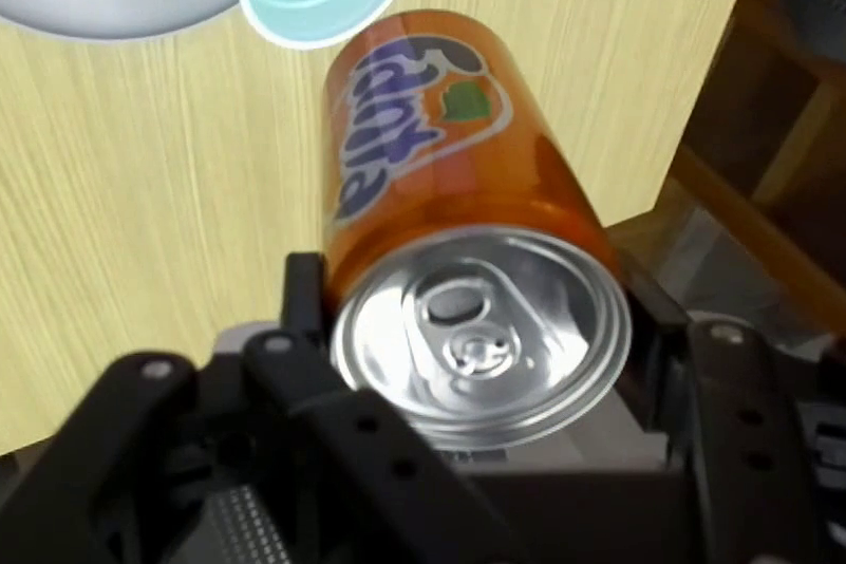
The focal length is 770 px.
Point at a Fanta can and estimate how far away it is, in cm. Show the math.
Location: (472, 286)
Endpoints: (325, 240), (597, 219)
Size in pixels = sqrt((597 - 325)^2 + (240 - 219)^2) = 273 px
Physical size ≈ 5.0 cm
Depth = focal length * physical size / size in pixels = 770 * 5.0 / 273 = 14.1 cm
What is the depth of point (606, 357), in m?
0.139
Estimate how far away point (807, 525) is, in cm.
7.6
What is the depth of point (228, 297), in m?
0.711
